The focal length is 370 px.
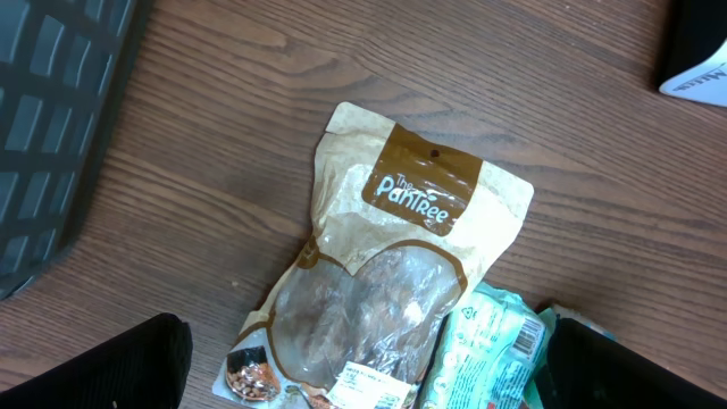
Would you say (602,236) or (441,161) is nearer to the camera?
(441,161)

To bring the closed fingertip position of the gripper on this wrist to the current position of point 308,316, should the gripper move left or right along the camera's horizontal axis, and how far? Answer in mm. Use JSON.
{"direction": "left", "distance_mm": 36}

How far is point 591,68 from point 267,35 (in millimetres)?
249

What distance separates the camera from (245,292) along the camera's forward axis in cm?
27.6

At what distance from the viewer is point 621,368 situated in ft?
0.228

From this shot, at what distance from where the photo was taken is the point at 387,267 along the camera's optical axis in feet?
0.804

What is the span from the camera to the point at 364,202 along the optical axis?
0.811 feet

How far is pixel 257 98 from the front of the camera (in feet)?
0.880

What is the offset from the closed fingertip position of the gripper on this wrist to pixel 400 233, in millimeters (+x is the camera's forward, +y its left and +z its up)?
(154, -25, 15)

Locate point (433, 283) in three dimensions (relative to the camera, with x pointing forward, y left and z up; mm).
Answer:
(254, -47, -54)

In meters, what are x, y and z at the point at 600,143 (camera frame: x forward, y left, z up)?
(0.290, -0.187, 0.049)

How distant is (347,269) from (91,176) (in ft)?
0.618

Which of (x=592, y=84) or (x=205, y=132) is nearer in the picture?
(x=205, y=132)

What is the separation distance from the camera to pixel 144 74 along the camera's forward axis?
0.261 m

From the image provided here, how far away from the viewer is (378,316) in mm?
245

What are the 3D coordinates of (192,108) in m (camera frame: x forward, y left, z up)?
(0.265, 0.124, 0.070)

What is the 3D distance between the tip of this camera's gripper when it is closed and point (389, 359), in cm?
17.1

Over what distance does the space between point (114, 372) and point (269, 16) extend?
0.259 metres

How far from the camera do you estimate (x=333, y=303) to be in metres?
0.239

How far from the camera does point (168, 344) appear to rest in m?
0.090

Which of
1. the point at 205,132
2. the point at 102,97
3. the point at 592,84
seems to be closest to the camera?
the point at 102,97

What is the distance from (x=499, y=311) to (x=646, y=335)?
142mm

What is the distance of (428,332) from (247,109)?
0.206m

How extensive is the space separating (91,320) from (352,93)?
0.837ft

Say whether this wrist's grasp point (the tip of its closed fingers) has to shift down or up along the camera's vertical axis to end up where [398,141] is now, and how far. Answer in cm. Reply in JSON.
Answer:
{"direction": "up", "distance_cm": 7.8}

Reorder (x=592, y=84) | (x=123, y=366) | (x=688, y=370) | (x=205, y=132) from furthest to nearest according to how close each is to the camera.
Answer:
(x=688, y=370), (x=592, y=84), (x=205, y=132), (x=123, y=366)

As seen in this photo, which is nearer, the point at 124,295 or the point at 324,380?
the point at 324,380
